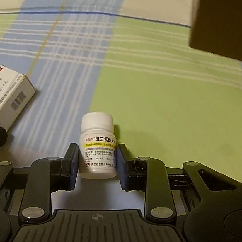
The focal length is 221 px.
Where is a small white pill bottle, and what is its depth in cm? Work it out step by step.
Location: (97, 146)
Opposite edges: (97, 111), (97, 179)
Size in pixels = 179 − 111 = 68 px
Real size ≈ 4.5 cm
Distance = focal length × real size ÷ size in pixels = 221 × 4.5 ÷ 68 = 14.6 cm
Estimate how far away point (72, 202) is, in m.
0.156
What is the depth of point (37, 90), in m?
0.214
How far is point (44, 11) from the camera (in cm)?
27.6
